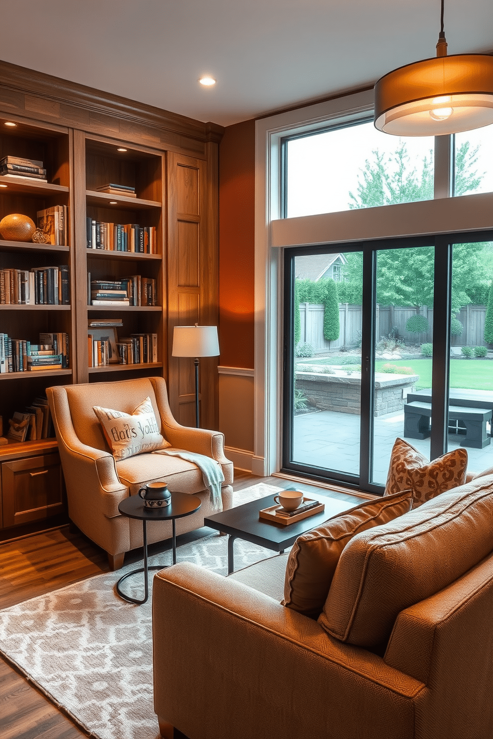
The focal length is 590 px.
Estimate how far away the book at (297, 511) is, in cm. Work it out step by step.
Endpoints: (276, 514), (319, 502)
Real size ~ 21.6 cm
Apparent size = sqrt((319 - 276)**2 + (514 - 502)**2) = 45 px
Distance from the camera = focal length * real size / apparent size = 590 * 21.6 / 45 = 283.2 cm
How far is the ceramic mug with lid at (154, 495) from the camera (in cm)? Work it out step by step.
Endpoints: (138, 495), (171, 495)
Real size ~ 16.8 cm
Apparent size = 171 - 138 = 33 px
Distance from the camera = focal length * real size / apparent size = 590 * 16.8 / 33 = 300.4 cm
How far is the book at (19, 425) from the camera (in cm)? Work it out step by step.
Endpoints: (22, 413), (17, 440)
Real size ~ 19.5 cm
Apparent size = sqrt((22 - 17)**2 + (440 - 413)**2) = 27 px
Distance from the camera = focal length * real size / apparent size = 590 * 19.5 / 27 = 426.1 cm
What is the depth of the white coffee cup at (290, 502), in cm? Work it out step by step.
Endpoints: (274, 500), (303, 500)
Real size ~ 14.0 cm
Apparent size = 303 - 274 = 29 px
Distance from the camera = focal length * real size / apparent size = 590 * 14.0 / 29 = 284.8 cm
